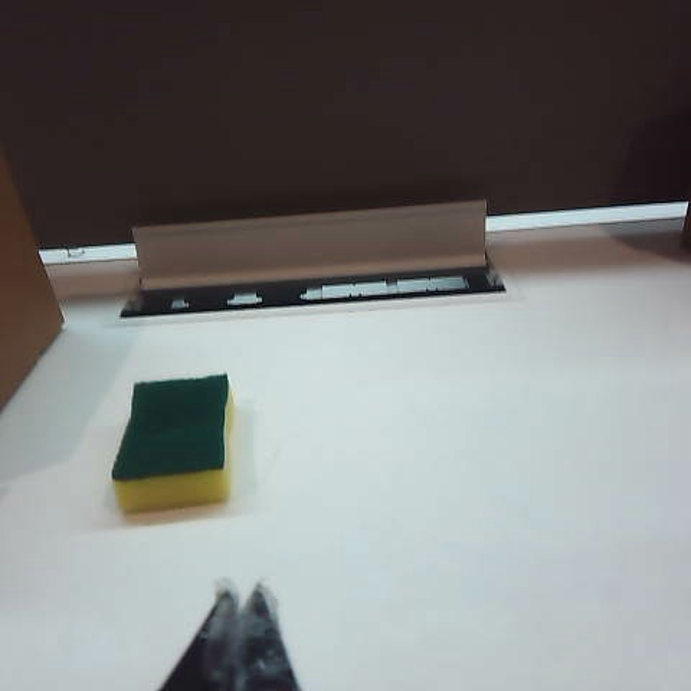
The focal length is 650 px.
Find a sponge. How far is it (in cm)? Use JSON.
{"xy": [173, 459], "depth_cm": 41.1}
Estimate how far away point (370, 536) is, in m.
0.38
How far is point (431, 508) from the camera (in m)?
0.40
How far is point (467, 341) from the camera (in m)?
0.56
